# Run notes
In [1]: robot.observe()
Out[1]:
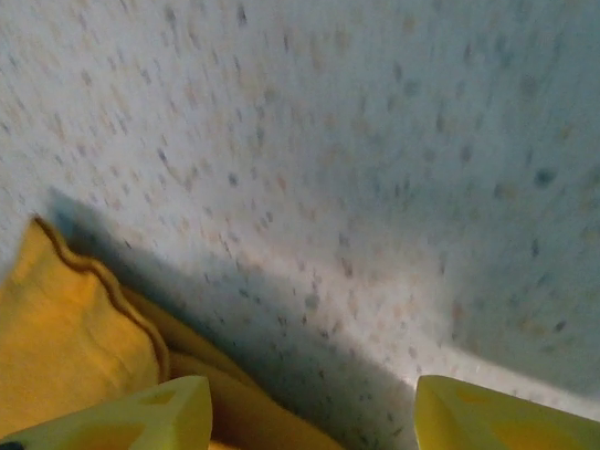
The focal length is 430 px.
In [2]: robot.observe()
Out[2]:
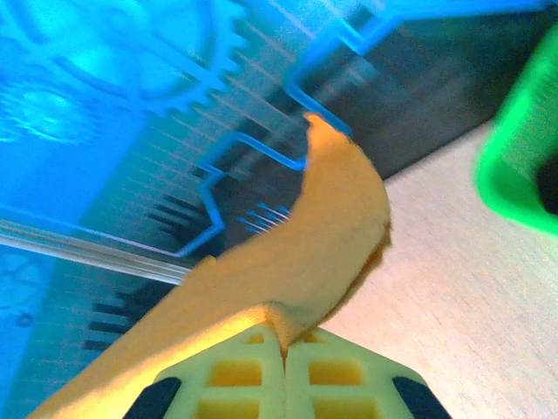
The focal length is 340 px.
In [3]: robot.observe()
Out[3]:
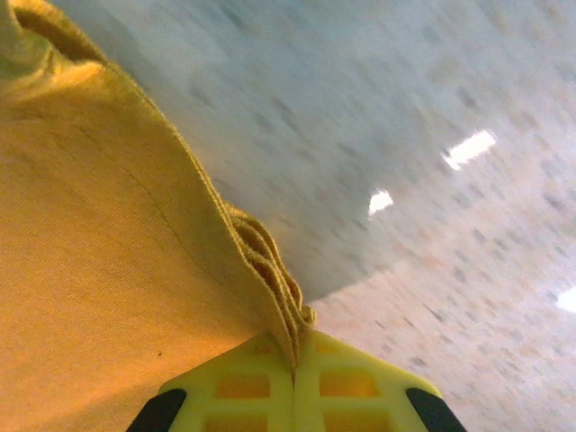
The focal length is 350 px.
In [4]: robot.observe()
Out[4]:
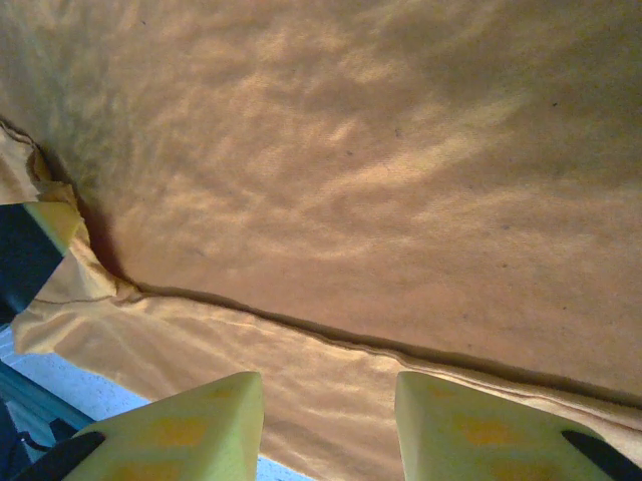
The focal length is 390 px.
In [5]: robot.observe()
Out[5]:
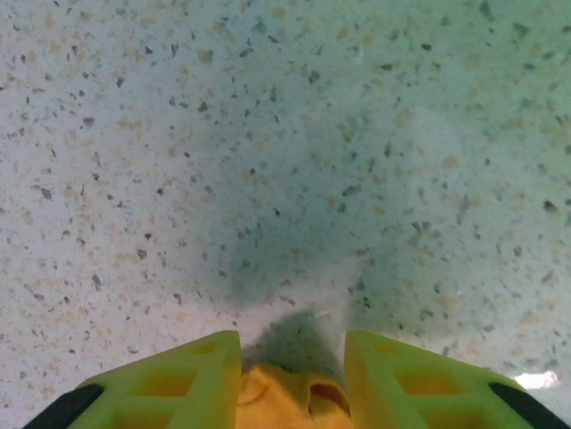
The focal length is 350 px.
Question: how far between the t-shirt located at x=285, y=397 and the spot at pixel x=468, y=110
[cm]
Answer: roughly 9.0 cm

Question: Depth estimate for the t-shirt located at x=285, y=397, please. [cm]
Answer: roughly 10.0 cm

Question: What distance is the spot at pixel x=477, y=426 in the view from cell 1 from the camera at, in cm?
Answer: roughly 6.6 cm

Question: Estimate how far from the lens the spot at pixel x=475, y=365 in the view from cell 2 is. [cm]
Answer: roughly 42.5 cm

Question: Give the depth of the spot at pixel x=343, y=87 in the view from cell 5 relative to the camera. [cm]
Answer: roughly 8.7 cm

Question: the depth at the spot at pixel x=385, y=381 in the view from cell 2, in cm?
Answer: roughly 6.1 cm

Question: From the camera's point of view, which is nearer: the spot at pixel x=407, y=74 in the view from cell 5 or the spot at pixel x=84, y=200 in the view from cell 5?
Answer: the spot at pixel x=407, y=74 in the view from cell 5

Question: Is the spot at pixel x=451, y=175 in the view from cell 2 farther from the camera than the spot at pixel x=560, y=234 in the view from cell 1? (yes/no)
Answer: yes

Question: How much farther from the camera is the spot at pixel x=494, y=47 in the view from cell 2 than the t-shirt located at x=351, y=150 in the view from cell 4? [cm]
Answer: 25.9 cm

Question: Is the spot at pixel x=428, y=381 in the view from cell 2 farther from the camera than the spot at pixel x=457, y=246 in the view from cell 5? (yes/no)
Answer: yes

